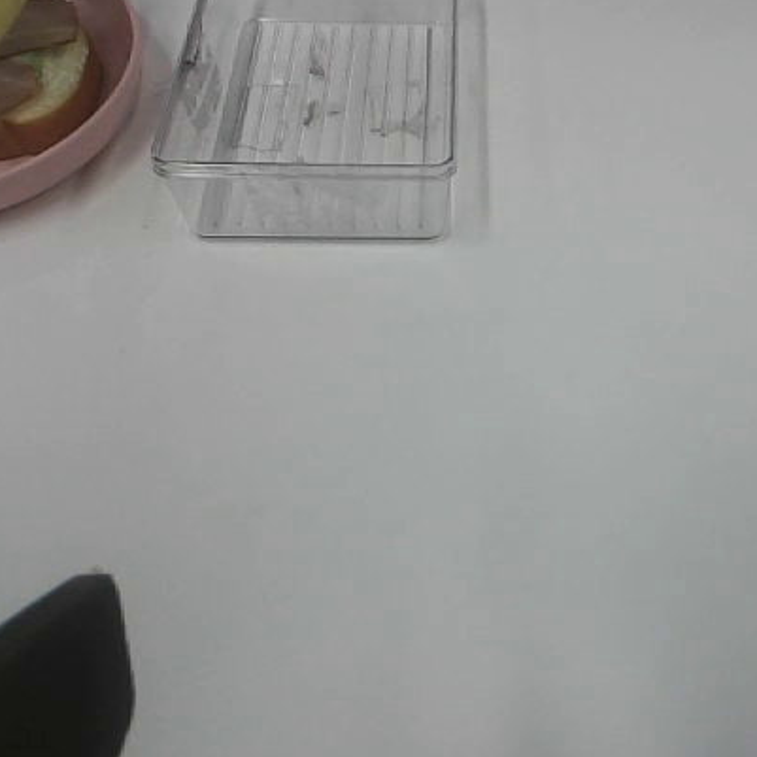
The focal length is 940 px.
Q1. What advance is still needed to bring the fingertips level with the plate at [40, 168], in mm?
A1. Approximately 351 millimetres.

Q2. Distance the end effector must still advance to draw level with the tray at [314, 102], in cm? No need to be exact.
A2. Approximately 42 centimetres.

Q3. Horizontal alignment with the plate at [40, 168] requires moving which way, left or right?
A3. Left.

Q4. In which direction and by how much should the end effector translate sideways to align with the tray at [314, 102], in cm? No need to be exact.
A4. Left by 8 centimetres.

